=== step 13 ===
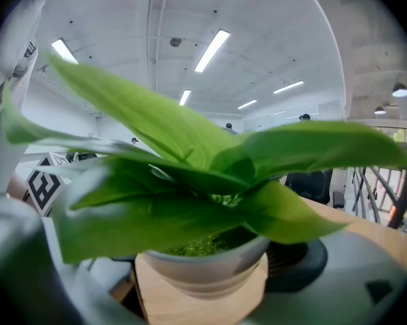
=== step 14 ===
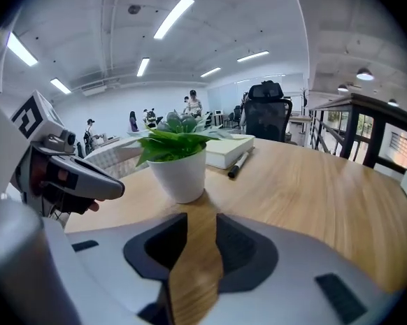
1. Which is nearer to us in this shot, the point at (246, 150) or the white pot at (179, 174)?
the white pot at (179, 174)
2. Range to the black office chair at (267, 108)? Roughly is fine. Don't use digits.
three feet
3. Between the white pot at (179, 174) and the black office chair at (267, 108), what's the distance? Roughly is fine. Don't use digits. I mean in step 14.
four feet
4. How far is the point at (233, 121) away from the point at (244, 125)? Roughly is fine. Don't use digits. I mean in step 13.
two feet
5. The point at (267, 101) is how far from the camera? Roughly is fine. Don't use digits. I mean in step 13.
fourteen feet
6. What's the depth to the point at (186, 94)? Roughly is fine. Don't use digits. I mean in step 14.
seventeen feet
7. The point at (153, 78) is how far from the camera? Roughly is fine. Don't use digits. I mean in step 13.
nine feet
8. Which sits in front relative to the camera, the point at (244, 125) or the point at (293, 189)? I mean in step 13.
the point at (293, 189)
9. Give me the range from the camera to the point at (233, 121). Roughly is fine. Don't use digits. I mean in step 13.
eighteen feet
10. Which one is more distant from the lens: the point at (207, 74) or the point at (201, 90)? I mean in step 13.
the point at (201, 90)
